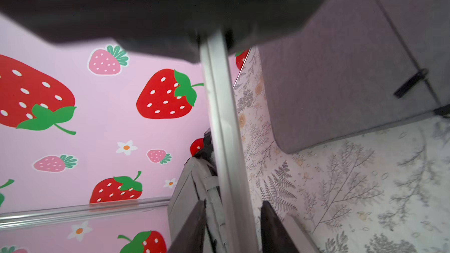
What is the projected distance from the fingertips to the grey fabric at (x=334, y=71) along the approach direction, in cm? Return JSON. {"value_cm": 18.9}
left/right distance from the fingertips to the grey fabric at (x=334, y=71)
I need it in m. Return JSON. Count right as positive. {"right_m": 0.149}
